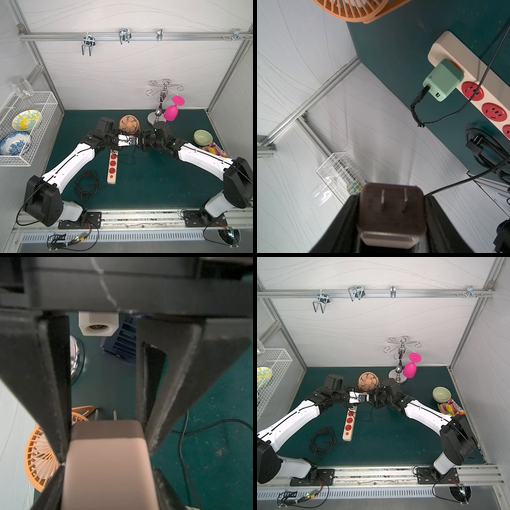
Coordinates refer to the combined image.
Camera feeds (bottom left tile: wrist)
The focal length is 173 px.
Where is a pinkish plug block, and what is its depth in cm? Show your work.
Position in the image: (109, 496)
Edges: (63, 479), (153, 479)
Apparent span = 153 - 63 = 90 px
True span ≈ 4.0 cm
Depth = focal length × true span / apparent span = 173 × 4.0 / 90 = 7.7 cm
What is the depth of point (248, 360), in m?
0.232
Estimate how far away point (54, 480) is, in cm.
8.4
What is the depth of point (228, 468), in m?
0.223
